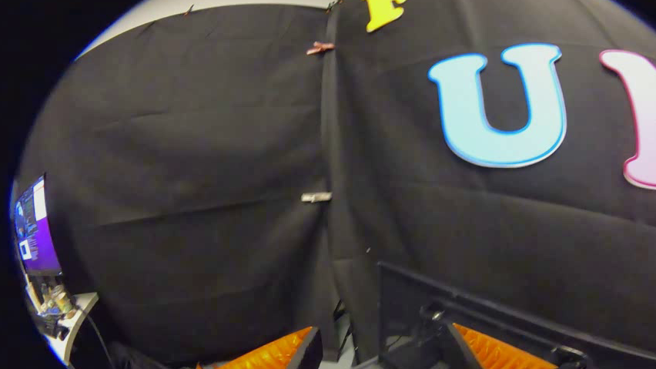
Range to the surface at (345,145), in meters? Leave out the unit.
0.932
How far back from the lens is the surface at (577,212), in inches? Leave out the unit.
11.3
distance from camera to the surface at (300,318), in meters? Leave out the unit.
1.021
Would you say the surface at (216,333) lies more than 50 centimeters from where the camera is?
yes
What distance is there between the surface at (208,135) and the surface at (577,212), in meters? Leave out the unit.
1.040
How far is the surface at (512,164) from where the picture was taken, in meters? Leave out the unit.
0.410
